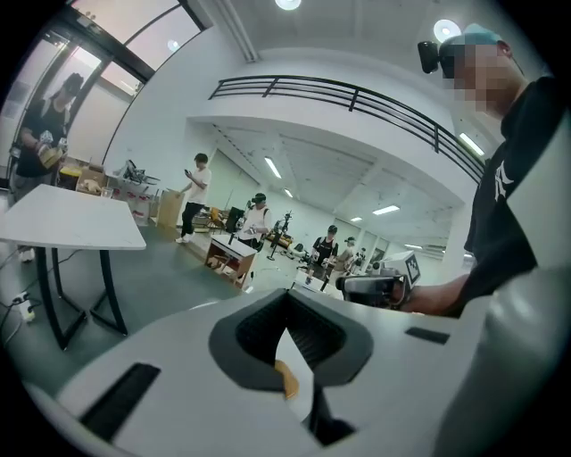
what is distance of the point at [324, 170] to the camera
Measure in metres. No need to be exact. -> About 3.1 meters.
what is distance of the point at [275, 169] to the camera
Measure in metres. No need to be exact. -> About 3.5 meters.
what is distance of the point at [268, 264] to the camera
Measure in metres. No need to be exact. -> About 3.8 meters.
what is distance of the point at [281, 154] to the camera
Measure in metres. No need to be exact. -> About 3.1 meters.
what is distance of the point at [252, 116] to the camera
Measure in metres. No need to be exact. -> About 1.7 meters.
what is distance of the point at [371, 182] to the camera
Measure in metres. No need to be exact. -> About 2.6 meters.
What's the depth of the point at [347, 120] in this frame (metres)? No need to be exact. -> Maybe 1.4 meters.
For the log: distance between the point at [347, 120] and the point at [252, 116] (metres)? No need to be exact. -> Just about 1.4 meters.
